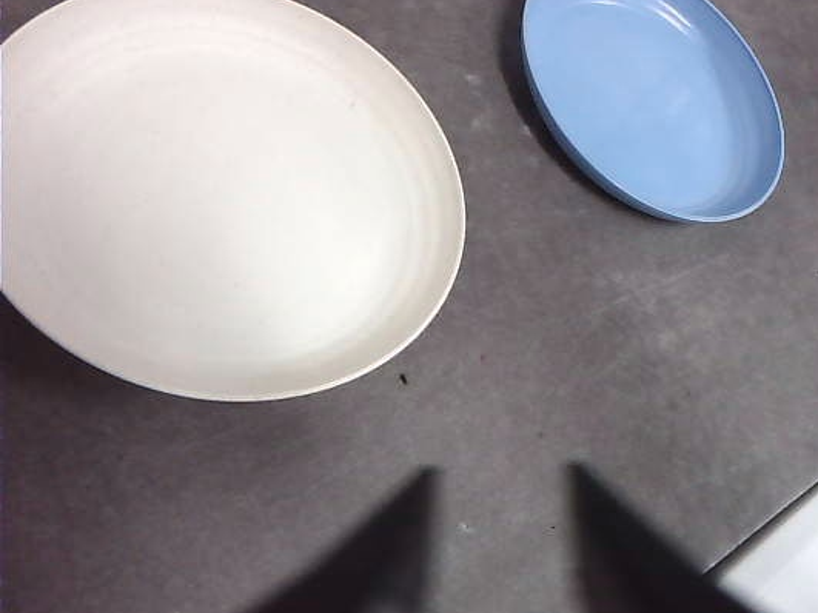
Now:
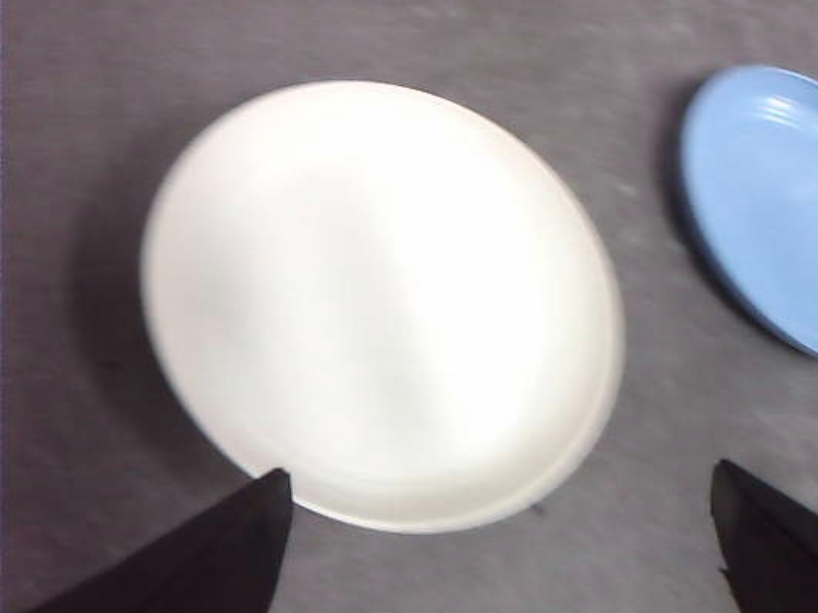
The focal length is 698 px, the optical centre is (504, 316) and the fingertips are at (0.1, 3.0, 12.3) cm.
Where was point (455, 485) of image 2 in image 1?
[313, 361]
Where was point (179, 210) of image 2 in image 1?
out of view
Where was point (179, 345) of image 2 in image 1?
out of view
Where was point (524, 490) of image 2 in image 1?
[381, 358]
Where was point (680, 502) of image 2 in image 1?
[541, 358]
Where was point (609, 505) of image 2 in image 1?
[474, 369]
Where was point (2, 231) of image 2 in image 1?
out of view
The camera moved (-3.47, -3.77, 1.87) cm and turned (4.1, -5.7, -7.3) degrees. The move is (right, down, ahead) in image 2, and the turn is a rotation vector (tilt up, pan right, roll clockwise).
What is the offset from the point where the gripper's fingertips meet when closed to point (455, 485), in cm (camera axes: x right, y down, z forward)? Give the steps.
Match in image 1: (313, 361)
Lens distortion: small
Corrected for the turn = (313, 361) rotated by (-4.1, 5.7, 7.3) degrees = (378, 390)
Shift in y = 390 - 485 = -95 px
Pixels from centre = 390 - 316 = 74 px
Depth = (focal length * move down - pixels from centre * move ahead) / shift = (698 * (-3.77) - 74 * 1.87) / (-95) = (-2631.46 - 138.38) / (-95) = -2769.84 / (-95) = 29.2 cm
Right of the camera = (x - centre x) * depth / focal length = (455 - 504) * 29.2 / 698 = -2.0 cm
Down from the camera = (y - centre y) * depth / focal length = (485 - 316) * 29.2 / 698 = 7.1 cm
Offset = (right, down, depth) - fingertips = (-2.0, 7.1, 29.2) - (0.1, 3.0, 12.3) = (-2.1, 4.1, 16.9) cm
Between the fingers? no
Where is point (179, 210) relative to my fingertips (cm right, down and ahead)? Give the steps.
Match in image 1: out of view, so can't triangulate
Estimated depth ~ 27.4 cm
Right of the camera = (x - centre x) * depth / focal length = (179 - 504) * 27.4 / 698 = -12.8 cm
Down from the camera = (y - centre y) * depth / focal length = (210 - 316) * 27.4 / 698 = -4.2 cm
Offset = (right, down, depth) - fingertips = (-12.8, -4.2, 27.4) - (0.1, 3.0, 12.3) = (-12.9, -7.2, 15.1) cm
Between the fingers? no
